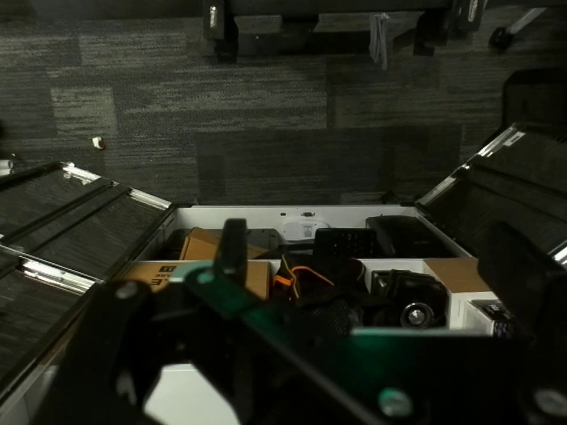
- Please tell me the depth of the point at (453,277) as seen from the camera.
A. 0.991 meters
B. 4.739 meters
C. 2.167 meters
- A. 0.991 meters
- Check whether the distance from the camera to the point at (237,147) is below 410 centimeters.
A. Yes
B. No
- A. Yes
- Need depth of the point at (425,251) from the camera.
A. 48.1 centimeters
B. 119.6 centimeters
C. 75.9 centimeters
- B. 119.6 centimeters
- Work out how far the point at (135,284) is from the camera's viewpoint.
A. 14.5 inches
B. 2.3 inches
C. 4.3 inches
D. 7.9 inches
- C. 4.3 inches
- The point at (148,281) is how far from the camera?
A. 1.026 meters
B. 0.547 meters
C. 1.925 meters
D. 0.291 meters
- A. 1.026 meters
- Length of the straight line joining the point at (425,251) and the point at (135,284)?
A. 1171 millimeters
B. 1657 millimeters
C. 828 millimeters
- A. 1171 millimeters
